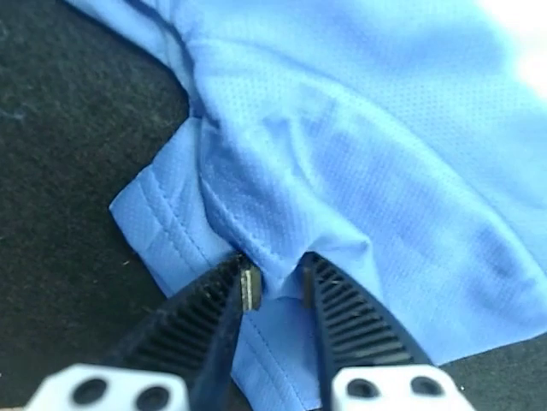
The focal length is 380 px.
The spot at pixel 240,359: how much farther than the spot at pixel 239,288?
approx. 0.027 meters
How much distance separates the camera from the spot at pixel 266,259?
approx. 0.121 meters
Tell me how far into the scene the spot at pixel 421,298 sits, measured from the camera.
approx. 0.139 meters
Tell me the distance from the viewpoint to the spot at pixel 161,185.
approx. 0.118 meters
